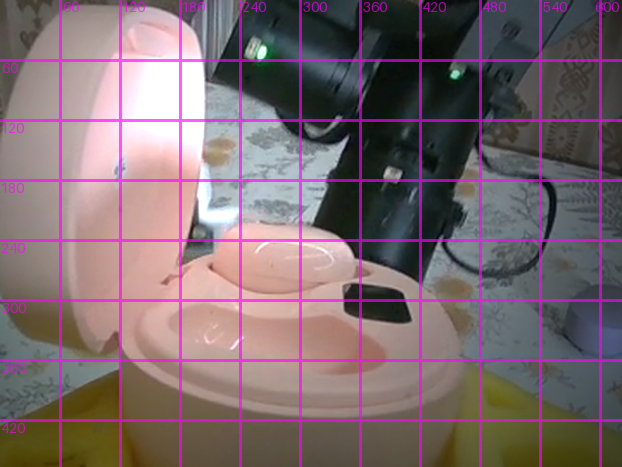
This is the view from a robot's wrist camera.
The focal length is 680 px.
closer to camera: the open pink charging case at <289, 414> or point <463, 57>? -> open pink charging case at <289, 414>
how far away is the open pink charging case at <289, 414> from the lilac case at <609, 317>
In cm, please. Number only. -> 41.8
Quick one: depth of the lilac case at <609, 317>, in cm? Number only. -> 43.2
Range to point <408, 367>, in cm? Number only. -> 6.6
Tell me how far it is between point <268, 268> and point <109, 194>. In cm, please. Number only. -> 2.2
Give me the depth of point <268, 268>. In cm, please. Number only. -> 8.2
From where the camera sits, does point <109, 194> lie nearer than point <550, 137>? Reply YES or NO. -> YES.
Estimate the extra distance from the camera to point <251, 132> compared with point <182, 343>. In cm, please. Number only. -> 66.7
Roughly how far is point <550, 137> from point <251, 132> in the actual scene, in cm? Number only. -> 34.2
